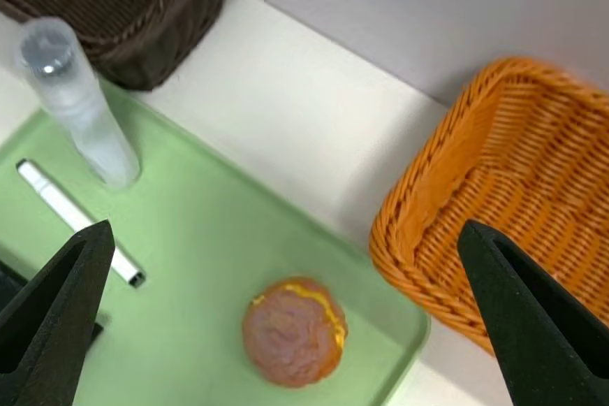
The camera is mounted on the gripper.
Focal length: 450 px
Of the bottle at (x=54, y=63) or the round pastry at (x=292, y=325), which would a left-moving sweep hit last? the bottle
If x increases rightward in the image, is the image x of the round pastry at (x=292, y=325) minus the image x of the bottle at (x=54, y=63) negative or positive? positive
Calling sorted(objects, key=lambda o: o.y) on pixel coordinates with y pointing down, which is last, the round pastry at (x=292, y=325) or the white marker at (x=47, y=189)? the round pastry
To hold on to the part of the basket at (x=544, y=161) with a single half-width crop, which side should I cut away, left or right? left
